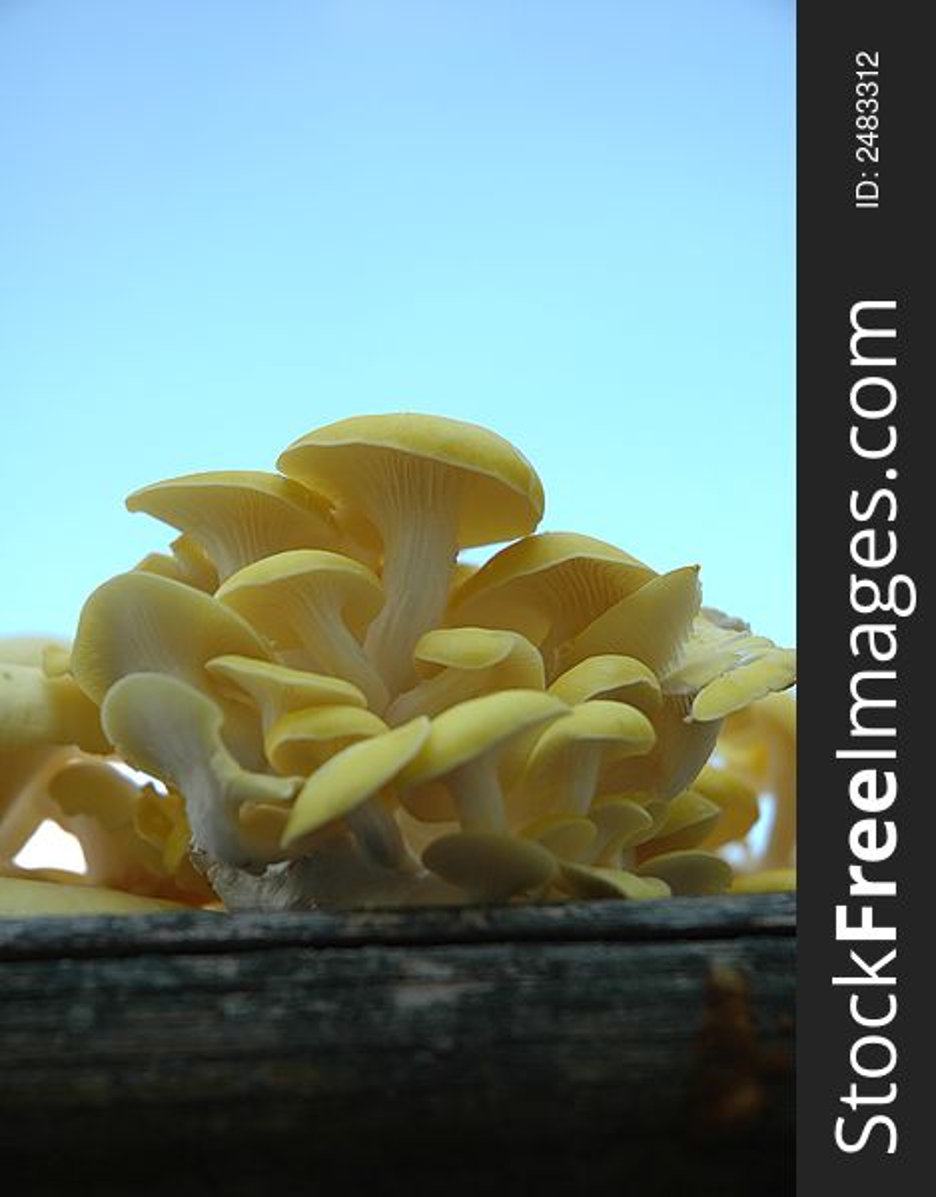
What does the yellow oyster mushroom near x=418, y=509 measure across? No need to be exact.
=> 2 inches
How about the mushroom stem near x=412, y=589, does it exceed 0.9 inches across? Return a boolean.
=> False
